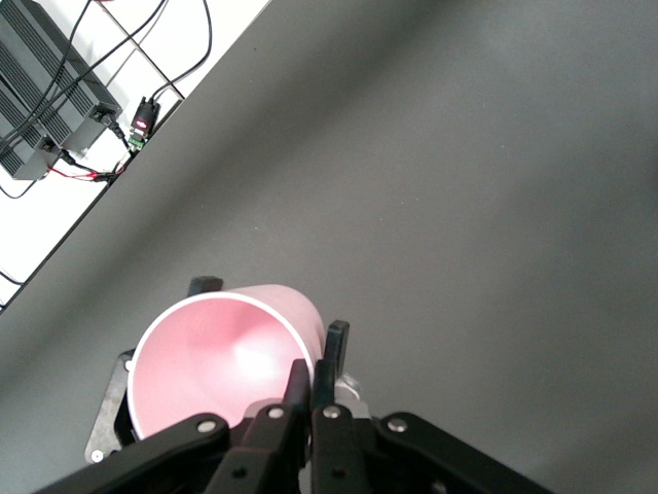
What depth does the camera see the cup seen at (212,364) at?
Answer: It's roughly 20.3 centimeters from the lens.
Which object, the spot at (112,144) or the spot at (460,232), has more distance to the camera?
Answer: the spot at (112,144)
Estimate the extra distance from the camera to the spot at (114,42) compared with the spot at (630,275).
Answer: Looks like 11.0 centimeters.
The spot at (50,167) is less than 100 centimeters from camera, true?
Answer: Yep
